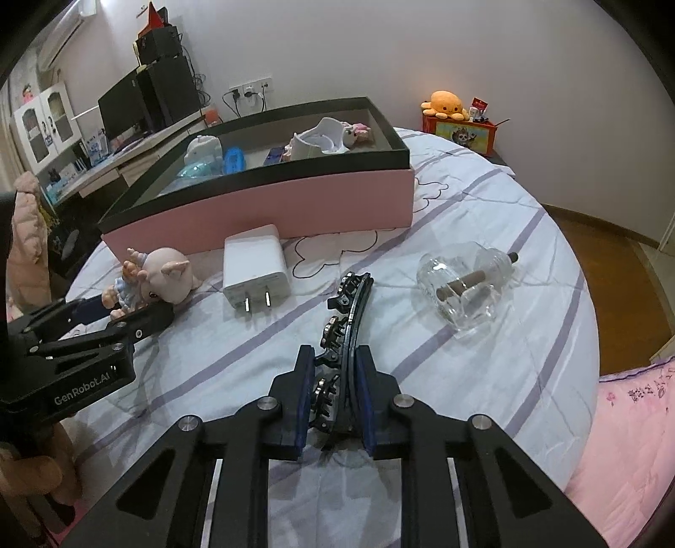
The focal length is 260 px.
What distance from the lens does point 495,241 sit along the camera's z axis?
0.522 ft

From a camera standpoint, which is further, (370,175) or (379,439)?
(370,175)

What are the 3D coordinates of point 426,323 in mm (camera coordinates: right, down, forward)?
(49, 18, 129)

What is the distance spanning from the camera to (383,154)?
0.142 metres

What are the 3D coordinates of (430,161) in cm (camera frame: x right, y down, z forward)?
(10.6, -13.8, 24.3)

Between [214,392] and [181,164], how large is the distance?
0.334 meters

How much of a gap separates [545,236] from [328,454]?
21.9 centimetres

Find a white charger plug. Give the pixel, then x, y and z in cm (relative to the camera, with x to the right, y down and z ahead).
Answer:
(252,265), at (-4.7, -1.4, 15.0)

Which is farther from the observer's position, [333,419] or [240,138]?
[240,138]

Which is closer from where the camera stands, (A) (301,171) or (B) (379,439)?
(B) (379,439)

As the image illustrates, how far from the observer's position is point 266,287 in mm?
149

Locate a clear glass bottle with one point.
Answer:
[464, 287]

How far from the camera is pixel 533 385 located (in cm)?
9.6

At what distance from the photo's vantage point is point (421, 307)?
136 mm

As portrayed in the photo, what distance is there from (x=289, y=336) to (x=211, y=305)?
62 mm

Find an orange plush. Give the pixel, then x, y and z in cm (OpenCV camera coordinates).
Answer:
(444, 103), at (46.4, -76.8, 79.9)

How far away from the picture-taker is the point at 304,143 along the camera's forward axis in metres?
0.179

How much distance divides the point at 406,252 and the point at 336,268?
4.7 centimetres

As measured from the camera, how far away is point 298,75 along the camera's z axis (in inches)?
37.09

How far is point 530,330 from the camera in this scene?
114 millimetres
